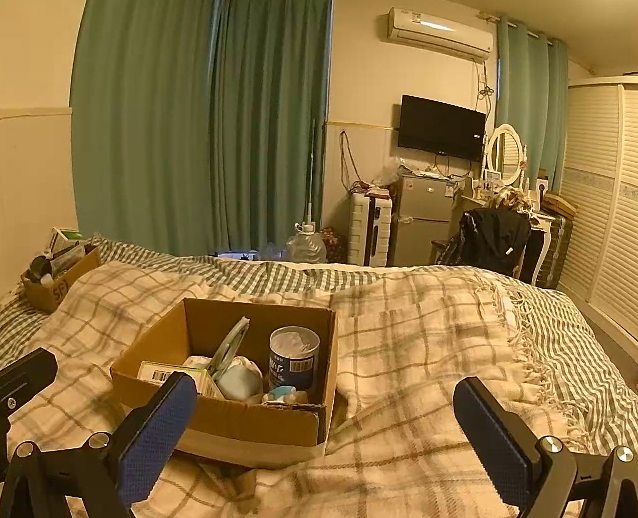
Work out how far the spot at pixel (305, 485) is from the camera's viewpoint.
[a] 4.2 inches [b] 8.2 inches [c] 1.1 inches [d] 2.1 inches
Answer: b
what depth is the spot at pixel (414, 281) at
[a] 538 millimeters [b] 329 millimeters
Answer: a
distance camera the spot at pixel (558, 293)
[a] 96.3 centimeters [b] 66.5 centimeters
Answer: b
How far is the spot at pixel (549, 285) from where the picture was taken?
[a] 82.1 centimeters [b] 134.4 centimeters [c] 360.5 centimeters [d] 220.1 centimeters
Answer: d
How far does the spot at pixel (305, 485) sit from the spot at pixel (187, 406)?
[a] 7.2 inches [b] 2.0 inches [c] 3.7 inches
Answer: a
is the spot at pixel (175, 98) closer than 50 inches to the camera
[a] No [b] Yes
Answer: a
